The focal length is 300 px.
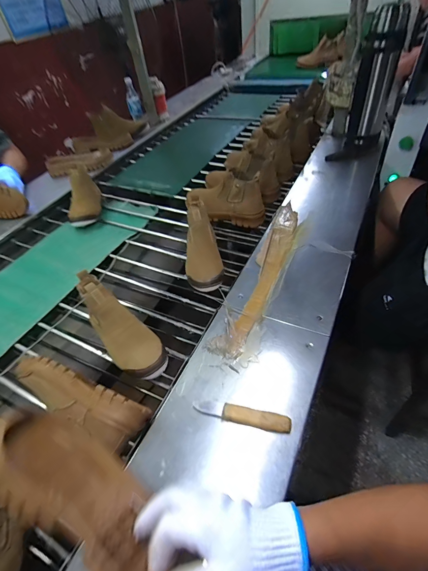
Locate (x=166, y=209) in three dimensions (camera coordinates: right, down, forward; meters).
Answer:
(-0.172, -0.272, 1.068)

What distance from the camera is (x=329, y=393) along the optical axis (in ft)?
3.966

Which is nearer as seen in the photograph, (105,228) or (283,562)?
(283,562)

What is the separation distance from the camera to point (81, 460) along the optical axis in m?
0.396

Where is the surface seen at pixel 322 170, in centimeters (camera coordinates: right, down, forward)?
(39.9, -42.2, 109.0)

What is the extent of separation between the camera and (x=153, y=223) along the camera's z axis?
3.322 ft

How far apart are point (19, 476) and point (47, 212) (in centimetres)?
99.0

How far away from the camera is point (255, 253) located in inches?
30.95

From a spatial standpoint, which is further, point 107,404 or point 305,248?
point 305,248

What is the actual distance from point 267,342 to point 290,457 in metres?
0.204

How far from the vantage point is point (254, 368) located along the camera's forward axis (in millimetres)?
563

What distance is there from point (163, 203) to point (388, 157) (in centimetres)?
81.6

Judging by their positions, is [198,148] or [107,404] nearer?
[107,404]

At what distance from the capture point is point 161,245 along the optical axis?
922 millimetres

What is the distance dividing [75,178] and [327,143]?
3.251 feet

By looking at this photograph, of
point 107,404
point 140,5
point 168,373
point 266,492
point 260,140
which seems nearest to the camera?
point 266,492

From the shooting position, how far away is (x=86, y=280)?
0.663m

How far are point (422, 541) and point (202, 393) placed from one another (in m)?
0.341

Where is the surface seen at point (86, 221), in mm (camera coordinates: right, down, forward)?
(-433, -219, 1015)

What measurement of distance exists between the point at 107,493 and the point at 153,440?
120 millimetres

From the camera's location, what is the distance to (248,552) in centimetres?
29.0

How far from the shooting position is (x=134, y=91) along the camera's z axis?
1505mm

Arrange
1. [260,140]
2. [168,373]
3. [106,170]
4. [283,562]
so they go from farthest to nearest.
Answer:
[106,170], [260,140], [168,373], [283,562]
